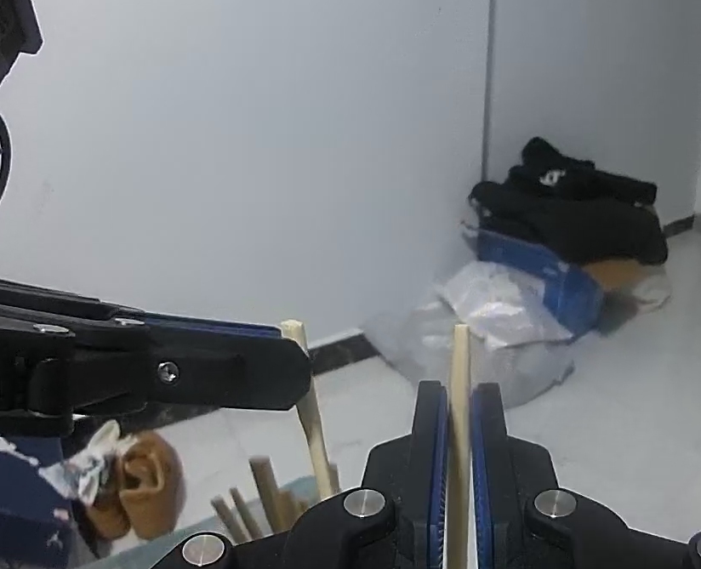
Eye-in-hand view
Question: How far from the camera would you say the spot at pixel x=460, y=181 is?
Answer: 130.6 cm

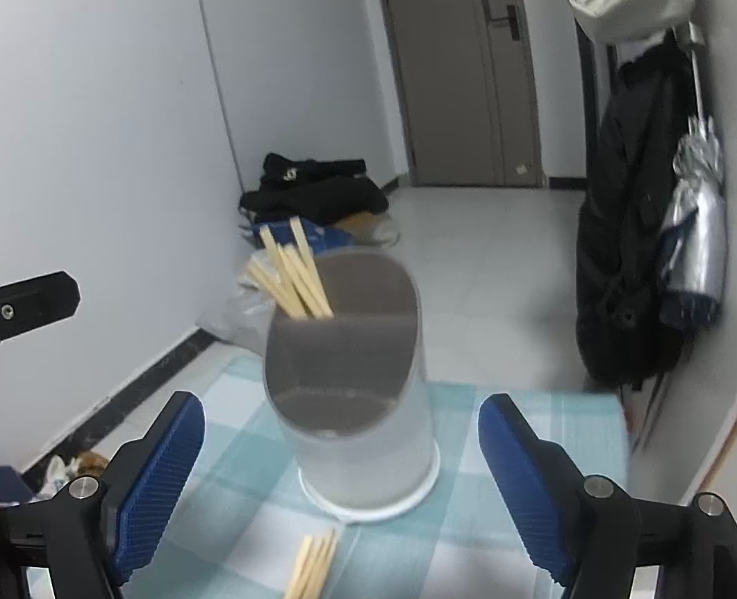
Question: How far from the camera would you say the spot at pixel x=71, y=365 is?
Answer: 92.8 cm

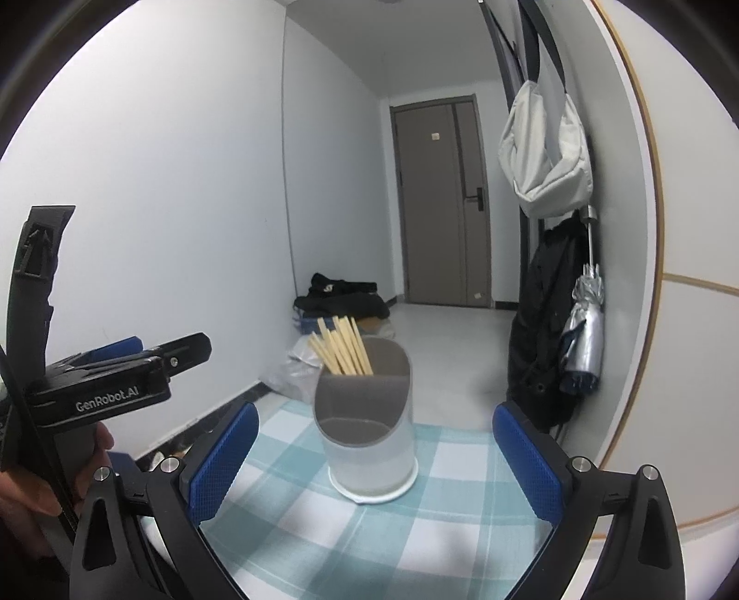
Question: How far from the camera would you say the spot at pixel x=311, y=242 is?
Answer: 161.8 cm

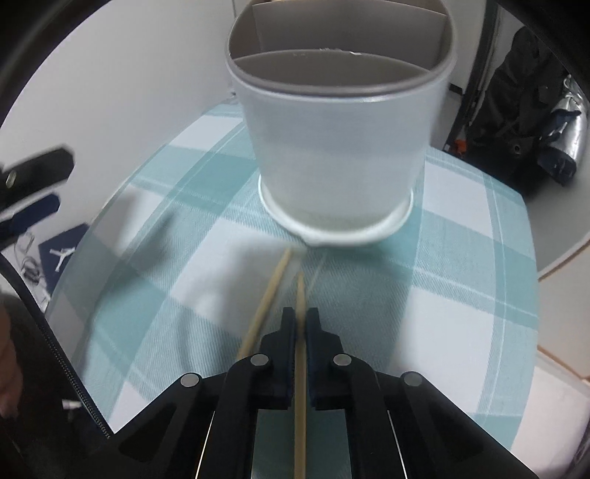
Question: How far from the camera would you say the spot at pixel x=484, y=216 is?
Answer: 15.8 cm

